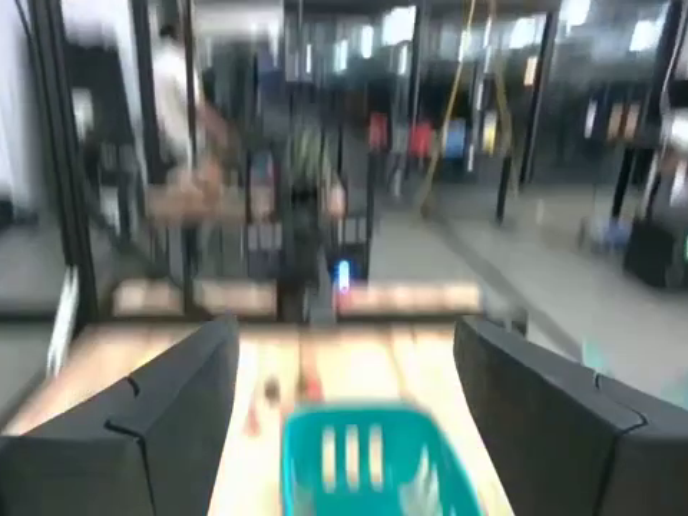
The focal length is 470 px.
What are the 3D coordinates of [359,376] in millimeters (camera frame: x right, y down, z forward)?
(21, 182, 721)

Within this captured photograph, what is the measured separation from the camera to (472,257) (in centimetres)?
334.5

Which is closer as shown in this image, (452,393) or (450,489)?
(450,489)

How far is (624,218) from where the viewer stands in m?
3.750

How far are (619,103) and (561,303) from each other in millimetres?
1916

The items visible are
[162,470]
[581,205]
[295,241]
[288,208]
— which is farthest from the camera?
[581,205]

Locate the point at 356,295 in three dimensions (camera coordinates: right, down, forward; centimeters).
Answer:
(2.3, 7.8, 96.4)

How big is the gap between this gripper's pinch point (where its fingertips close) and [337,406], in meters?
0.434

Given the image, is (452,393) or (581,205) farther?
(581,205)

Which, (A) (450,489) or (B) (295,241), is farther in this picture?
(B) (295,241)

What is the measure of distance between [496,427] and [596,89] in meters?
4.308

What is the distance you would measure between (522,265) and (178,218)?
245.5cm

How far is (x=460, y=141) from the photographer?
12.301 feet

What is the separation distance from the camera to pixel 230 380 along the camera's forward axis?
0.312 feet

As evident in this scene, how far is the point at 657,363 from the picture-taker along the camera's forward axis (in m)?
2.277

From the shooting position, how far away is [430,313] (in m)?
0.907

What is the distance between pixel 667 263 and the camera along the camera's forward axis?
2.852 metres

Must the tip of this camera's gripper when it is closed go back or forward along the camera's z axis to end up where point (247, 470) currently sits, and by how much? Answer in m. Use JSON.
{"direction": "forward", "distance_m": 0.420}

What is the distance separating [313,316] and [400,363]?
185 millimetres

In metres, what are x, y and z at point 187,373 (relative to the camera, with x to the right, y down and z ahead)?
(-0.026, 0.019, 0.075)

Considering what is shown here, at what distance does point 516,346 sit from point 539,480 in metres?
0.023

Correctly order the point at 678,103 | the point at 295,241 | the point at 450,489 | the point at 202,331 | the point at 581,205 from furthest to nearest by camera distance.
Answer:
the point at 581,205 > the point at 678,103 > the point at 295,241 > the point at 450,489 > the point at 202,331

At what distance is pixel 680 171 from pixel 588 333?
1.509m

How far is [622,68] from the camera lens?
3.671 metres

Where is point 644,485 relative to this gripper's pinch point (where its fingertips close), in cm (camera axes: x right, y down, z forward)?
(3.4, 0.8, -5.3)

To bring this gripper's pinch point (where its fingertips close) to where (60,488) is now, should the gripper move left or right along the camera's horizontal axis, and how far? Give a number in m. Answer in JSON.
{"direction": "left", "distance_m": 0.028}

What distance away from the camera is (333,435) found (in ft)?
1.705
